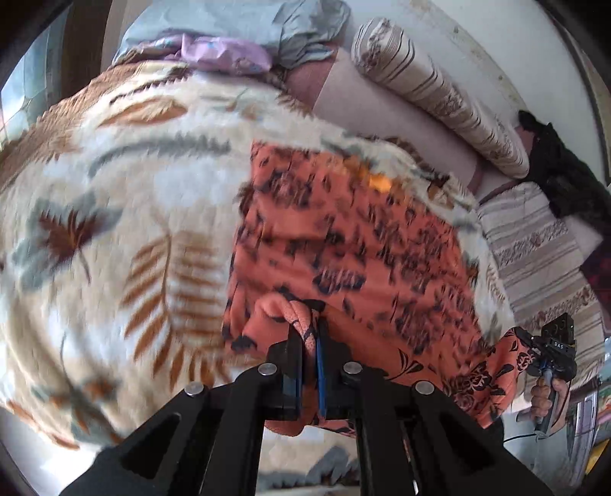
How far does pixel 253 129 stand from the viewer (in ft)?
1.169

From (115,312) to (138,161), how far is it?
20.5 centimetres

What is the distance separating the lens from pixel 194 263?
0.206 metres

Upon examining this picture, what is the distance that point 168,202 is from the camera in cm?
22.6

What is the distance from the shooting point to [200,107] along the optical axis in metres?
0.336

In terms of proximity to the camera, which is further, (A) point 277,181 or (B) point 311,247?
(A) point 277,181

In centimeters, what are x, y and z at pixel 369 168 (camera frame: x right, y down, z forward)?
(14.2, -20.7, 47.2)

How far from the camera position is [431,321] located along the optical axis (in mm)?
310

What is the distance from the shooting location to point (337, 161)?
1.298 ft

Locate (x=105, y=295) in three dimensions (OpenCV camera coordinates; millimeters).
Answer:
(-174, 29, 148)

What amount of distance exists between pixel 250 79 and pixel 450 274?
2.045 ft

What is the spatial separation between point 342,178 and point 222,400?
0.360 metres

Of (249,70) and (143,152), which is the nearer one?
(143,152)

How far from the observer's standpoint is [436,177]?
1.937 ft

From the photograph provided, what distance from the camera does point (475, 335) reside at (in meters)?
0.351

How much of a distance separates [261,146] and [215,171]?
81 mm

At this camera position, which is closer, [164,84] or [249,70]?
[164,84]

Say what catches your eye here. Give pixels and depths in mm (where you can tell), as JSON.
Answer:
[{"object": "striped bolster", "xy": [438, 95], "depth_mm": 412}, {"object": "striped cushion", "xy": [534, 248]}, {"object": "cream leaf-patterned blanket", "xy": [114, 236], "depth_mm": 176}, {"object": "dark garment", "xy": [565, 179]}]
